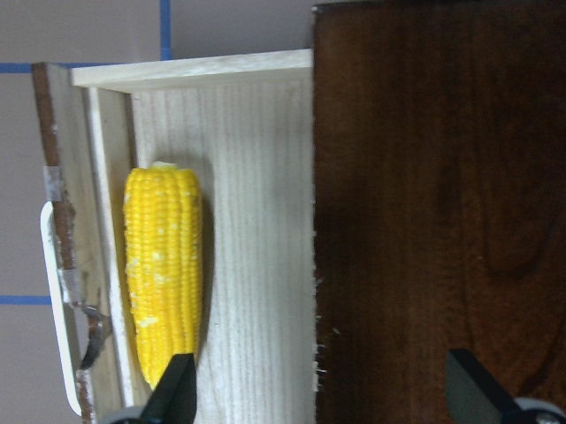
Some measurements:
the spot at pixel (278, 289) depth value (metres): 0.32
straight-line distance the spot at pixel (250, 93) to the spot at pixel (278, 289) (metres): 0.15
the spot at pixel (273, 195) depth (from camera) (metres): 0.30
Euclidean distance the spot at pixel (273, 195) to the spot at pixel (439, 281) (metres): 0.13
distance the spot at pixel (101, 235) to the spot at pixel (97, 106) (metres): 0.08
